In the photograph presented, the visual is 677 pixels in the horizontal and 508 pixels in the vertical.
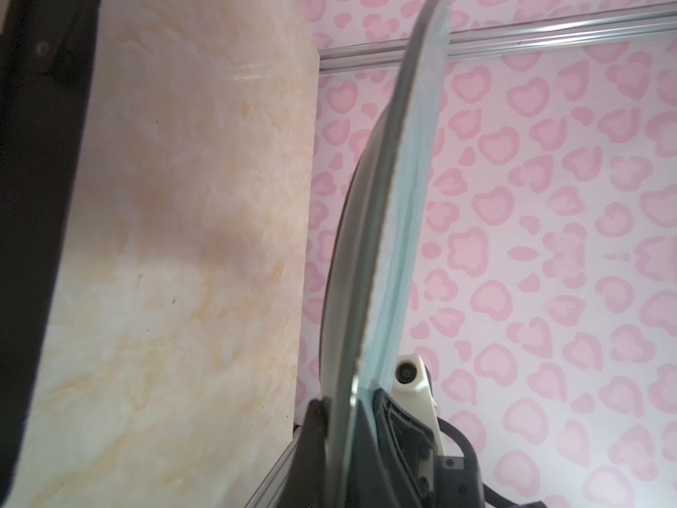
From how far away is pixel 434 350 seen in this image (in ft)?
1.82

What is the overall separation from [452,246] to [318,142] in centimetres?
35.5

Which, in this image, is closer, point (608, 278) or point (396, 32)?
point (608, 278)

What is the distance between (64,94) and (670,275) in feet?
2.53

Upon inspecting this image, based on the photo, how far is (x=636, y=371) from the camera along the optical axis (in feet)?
1.60

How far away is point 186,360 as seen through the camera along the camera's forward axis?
254 millimetres

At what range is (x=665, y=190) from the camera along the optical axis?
1.627ft

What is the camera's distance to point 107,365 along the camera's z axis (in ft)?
0.61

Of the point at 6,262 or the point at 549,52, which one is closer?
the point at 6,262

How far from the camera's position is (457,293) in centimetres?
55.4

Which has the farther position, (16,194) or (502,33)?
(502,33)

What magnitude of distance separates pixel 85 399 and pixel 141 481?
90 millimetres

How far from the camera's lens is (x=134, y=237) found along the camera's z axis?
7.84 inches

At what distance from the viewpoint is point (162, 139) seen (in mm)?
218

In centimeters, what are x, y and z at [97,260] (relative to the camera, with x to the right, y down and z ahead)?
(-15.2, 0.4, 17.6)

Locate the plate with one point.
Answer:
(395, 219)

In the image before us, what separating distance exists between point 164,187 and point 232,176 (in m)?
0.09

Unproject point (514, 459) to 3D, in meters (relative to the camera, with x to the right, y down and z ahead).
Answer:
(0.316, 0.343, 0.514)
